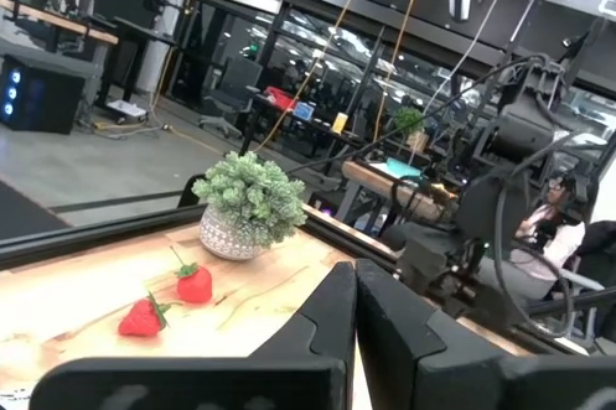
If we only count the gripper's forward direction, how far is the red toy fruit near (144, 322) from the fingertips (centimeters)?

The forward distance from the fingertips along the approach axis to the red toy fruit near (144, 322) is 19.2 cm.

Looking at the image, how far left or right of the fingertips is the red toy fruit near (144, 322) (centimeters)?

To be in line with the red toy fruit near (144, 322), the fingertips should slide 15.7 cm left.

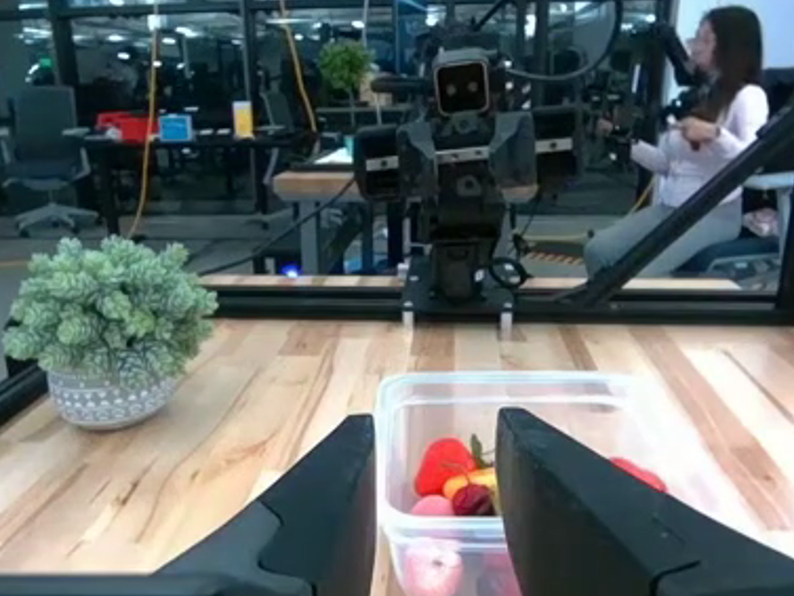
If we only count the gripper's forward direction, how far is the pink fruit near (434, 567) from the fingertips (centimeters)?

The forward distance from the fingertips along the approach axis to the pink fruit near (434, 567) is 15.8 cm.

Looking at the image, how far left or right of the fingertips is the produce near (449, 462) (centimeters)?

To be in line with the produce near (449, 462), the fingertips should slide 3.7 cm right.

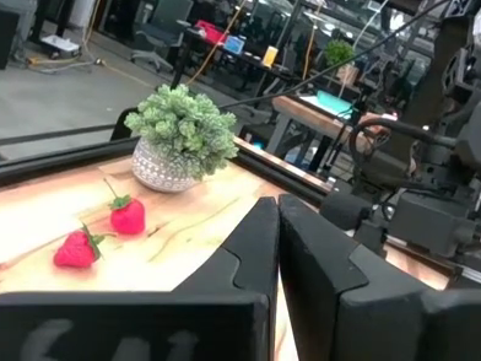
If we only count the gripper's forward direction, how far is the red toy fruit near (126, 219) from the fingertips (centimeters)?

The forward distance from the fingertips along the approach axis to the red toy fruit near (126, 219) is 27.5 cm.

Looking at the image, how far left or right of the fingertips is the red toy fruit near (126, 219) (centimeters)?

To be in line with the red toy fruit near (126, 219), the fingertips should slide 13.0 cm left.

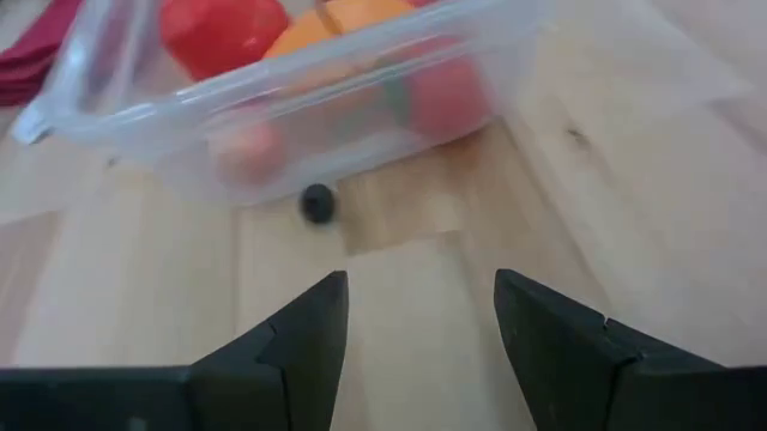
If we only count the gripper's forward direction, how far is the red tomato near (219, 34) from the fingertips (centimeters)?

The forward distance from the fingertips along the approach axis to the red tomato near (219, 34) is 8.9 cm.

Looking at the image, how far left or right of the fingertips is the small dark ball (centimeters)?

To be in line with the small dark ball, the fingertips should slide 3.7 cm left.

